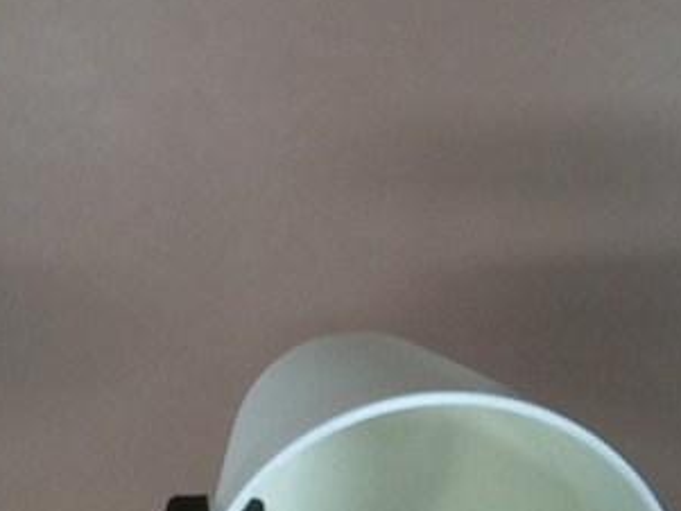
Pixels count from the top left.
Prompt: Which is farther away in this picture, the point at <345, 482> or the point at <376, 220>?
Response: point at <376, 220>

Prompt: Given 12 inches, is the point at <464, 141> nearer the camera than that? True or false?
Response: False.

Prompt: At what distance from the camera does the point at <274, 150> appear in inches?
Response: 14.8

